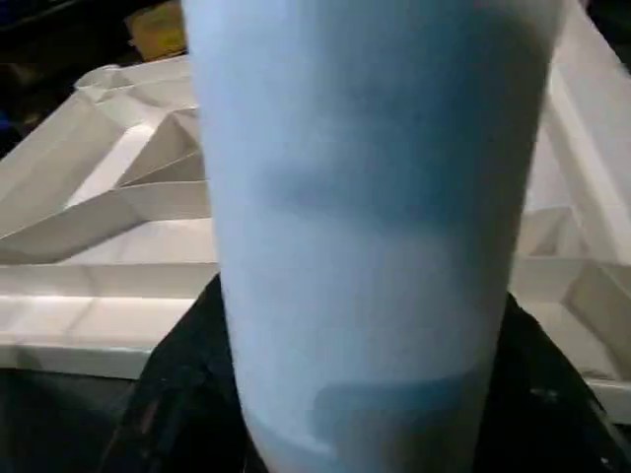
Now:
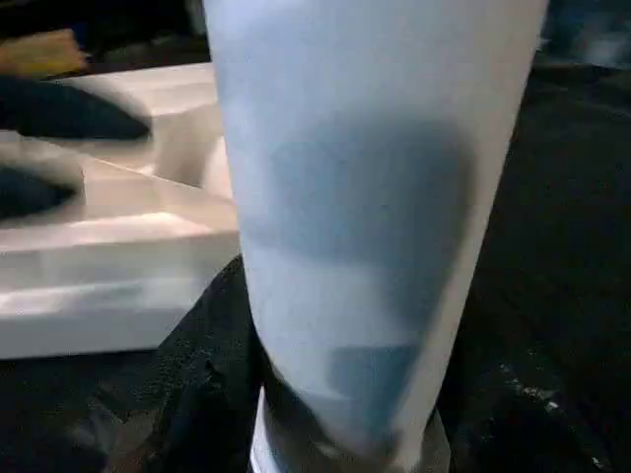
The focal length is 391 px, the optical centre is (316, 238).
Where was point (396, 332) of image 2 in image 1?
moved
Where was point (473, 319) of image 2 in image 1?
on the gripper
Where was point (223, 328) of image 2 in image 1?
on the gripper
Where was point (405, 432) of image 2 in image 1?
out of view
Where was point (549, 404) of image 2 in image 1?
on the gripper
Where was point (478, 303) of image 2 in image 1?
on the gripper
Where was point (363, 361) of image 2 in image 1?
moved
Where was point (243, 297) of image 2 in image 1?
on the gripper
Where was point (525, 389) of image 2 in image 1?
on the gripper
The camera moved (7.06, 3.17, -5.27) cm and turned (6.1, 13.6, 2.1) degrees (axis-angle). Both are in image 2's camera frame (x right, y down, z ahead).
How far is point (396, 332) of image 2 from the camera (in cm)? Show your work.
Match in image 1: it moved, so can't triangulate
Estimated depth ≈ 5.8 cm
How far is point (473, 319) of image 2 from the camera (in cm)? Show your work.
Match in image 1: it moves with the camera, so can't triangulate
Estimated depth ≈ 7.2 cm
